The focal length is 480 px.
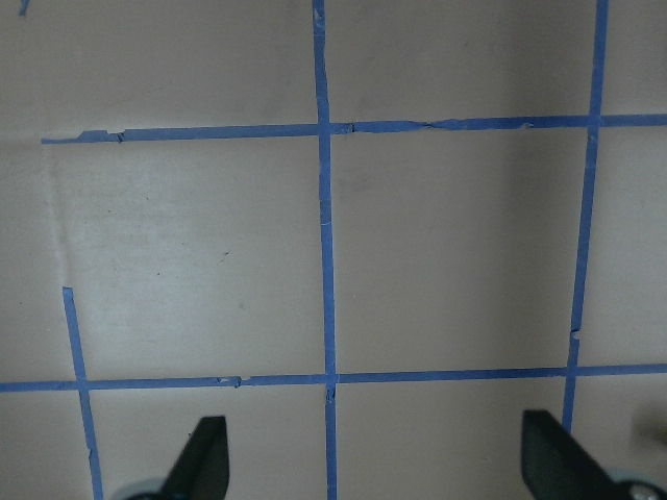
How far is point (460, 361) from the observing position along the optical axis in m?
0.48

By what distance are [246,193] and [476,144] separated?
210mm

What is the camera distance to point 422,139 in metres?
0.43

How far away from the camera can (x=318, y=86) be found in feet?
1.37

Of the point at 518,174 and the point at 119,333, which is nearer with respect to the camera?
the point at 518,174

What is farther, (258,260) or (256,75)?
(258,260)

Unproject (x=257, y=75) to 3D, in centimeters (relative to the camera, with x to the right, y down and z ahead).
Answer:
(-6.7, -15.0, 41.6)

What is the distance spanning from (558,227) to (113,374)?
1.477ft

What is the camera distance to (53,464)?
1.650ft

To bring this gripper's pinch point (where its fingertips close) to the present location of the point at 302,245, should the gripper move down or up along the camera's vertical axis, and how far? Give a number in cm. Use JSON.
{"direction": "up", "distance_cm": 6.2}

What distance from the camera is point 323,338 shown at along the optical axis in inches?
18.55

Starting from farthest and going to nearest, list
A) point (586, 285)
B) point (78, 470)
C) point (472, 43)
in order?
point (78, 470) > point (586, 285) > point (472, 43)

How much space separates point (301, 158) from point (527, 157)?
20.2cm

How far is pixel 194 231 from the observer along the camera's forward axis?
0.45 m

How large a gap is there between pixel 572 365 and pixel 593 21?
0.32 meters

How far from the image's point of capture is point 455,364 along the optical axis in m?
0.48

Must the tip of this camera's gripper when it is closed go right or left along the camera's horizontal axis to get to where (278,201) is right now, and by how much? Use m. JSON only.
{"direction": "left", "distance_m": 0.063}

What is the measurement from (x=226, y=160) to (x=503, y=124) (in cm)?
24.7

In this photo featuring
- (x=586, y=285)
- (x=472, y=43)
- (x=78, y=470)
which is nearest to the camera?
(x=472, y=43)

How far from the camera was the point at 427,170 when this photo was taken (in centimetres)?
43.5

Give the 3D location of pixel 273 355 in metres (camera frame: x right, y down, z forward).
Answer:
(-0.061, 0.104, 0.475)

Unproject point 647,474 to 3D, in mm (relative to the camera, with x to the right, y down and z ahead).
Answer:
(329, 237, 506)

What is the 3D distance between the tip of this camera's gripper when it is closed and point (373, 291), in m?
0.30

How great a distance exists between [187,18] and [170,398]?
355 millimetres

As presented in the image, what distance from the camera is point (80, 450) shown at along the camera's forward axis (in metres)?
0.50

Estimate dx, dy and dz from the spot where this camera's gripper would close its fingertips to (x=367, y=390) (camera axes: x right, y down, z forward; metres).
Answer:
(0.020, 0.082, 0.324)

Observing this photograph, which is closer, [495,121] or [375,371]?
[495,121]
